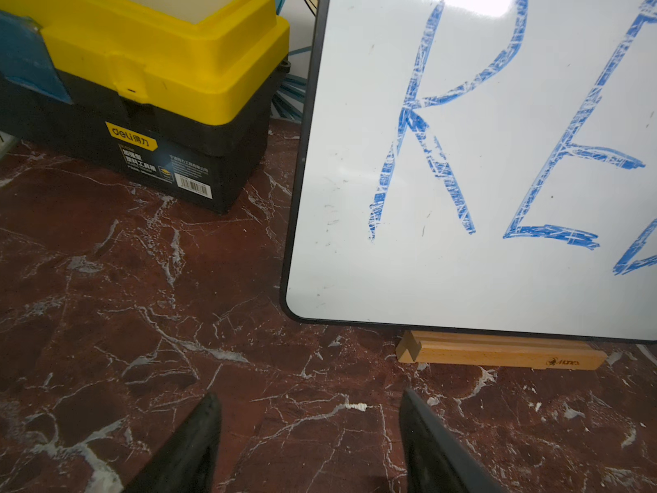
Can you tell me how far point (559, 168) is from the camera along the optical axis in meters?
0.201

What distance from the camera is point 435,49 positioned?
0.156m

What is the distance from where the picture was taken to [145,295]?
25.8 cm

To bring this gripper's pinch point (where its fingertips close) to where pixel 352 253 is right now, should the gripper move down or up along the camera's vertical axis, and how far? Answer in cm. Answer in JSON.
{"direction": "up", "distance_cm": 4.5}

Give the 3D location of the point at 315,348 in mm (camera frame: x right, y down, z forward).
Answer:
(-14, 95, 273)

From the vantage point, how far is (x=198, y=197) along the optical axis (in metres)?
0.306

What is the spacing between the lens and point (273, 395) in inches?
9.53

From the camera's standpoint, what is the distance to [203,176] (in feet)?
0.903

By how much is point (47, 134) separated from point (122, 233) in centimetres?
14.5

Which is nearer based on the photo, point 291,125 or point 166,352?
point 166,352

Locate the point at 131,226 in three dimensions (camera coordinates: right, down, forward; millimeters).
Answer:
(-220, -21, 291)

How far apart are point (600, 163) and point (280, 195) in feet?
0.995

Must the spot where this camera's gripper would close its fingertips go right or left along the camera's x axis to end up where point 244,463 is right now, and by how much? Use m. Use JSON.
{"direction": "left", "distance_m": 0.059}

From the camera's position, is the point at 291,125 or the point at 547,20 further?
the point at 291,125

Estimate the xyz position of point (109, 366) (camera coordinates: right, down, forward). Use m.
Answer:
(-0.186, 0.095, 0.220)

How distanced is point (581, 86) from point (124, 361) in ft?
1.236

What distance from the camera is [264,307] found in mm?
282

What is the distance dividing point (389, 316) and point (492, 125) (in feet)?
0.495

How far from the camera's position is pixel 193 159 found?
0.262 meters

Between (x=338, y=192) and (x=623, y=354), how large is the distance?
1.421 feet

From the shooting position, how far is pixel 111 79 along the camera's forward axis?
7.97 inches

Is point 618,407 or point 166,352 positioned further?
point 618,407

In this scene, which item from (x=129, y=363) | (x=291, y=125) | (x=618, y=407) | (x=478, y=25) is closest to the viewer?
(x=478, y=25)

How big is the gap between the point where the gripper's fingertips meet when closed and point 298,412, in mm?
170

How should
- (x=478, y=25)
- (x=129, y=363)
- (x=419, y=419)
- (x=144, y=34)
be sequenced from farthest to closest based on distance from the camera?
1. (x=129, y=363)
2. (x=144, y=34)
3. (x=478, y=25)
4. (x=419, y=419)

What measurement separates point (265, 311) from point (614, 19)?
30.7cm

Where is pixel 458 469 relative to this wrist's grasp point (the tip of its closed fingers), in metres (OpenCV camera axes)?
(0.036, -0.003, -0.030)
